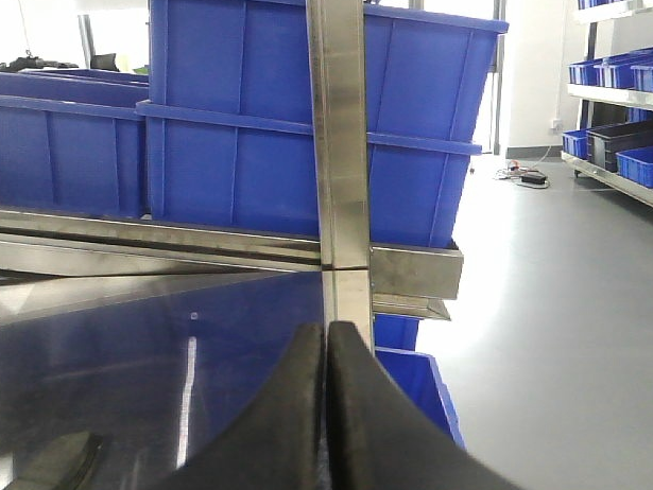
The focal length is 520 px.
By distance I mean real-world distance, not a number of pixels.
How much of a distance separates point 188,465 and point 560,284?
2.936m

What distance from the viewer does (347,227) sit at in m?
0.662

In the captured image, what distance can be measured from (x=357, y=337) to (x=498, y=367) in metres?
2.141

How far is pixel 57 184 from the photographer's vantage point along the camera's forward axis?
0.801m

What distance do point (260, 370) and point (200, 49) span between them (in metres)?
0.445

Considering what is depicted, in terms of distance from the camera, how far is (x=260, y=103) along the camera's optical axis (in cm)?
70.8

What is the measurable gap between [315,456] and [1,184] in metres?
0.888

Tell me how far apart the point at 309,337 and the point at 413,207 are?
2.170 feet

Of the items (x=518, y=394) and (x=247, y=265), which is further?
(x=518, y=394)

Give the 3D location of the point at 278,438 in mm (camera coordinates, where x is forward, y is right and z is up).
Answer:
(75, -7, -28)

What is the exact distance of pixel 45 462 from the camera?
1.142ft

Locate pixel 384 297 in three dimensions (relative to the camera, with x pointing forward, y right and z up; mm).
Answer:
(768, 86, -77)

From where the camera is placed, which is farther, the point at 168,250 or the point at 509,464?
the point at 509,464

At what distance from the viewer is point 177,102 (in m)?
0.710

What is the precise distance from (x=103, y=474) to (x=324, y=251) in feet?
1.268

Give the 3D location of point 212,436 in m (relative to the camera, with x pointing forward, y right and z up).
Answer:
(0.384, -0.082, -0.139)

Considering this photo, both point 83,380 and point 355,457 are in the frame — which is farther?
point 83,380

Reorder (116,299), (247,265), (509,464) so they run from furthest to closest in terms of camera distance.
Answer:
1. (509,464)
2. (247,265)
3. (116,299)

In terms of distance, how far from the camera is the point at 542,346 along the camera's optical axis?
2221 millimetres

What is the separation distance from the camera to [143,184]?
0.810m

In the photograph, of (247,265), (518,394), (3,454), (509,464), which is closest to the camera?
(3,454)

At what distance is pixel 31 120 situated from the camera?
0.761 m

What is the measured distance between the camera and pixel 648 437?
1701 mm
